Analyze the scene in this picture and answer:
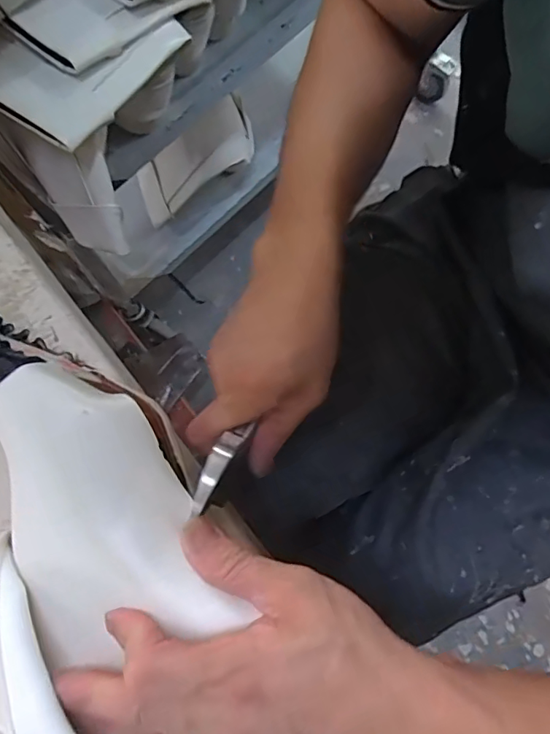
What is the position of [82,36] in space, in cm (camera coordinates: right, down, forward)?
(-15.8, -27.1, 41.4)

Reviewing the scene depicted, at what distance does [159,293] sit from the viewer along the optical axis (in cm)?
105.3

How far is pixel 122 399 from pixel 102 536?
65 millimetres

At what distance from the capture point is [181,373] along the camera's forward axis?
2.736ft

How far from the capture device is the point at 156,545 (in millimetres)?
240

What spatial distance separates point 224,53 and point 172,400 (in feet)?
1.647

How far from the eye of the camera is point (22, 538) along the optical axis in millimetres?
244

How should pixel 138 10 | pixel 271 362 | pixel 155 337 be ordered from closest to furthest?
pixel 271 362
pixel 138 10
pixel 155 337

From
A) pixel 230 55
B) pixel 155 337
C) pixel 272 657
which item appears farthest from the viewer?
pixel 155 337

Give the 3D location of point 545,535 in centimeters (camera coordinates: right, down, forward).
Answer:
(20.1, 12.6, 37.6)

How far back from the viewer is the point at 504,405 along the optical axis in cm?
36.6

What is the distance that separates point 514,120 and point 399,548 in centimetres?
28.4

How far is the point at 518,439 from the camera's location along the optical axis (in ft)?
1.291

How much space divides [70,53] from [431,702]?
0.498m

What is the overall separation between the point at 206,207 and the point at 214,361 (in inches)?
26.35

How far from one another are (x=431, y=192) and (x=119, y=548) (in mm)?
375

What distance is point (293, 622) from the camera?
0.702 ft

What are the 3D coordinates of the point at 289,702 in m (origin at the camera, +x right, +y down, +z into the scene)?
(0.006, 0.135, 0.203)

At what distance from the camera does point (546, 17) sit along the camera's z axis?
22.3 cm

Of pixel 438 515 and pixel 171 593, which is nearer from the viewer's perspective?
pixel 171 593

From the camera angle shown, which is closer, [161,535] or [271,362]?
[161,535]

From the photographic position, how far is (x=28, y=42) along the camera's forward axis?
0.421m

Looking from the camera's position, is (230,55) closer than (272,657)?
No
